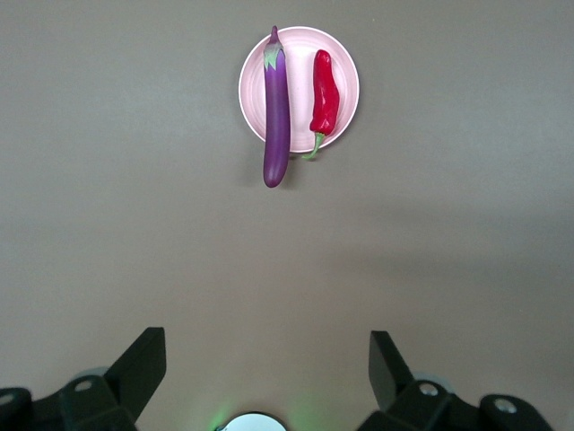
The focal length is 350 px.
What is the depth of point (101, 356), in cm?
69.7
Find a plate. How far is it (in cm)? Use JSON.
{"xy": [301, 42], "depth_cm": 56.7}
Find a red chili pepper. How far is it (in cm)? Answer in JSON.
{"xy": [326, 108], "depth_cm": 55.2}
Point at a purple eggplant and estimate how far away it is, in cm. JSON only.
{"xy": [278, 126], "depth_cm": 54.4}
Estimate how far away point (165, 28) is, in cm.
58.1
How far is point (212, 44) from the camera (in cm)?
58.4
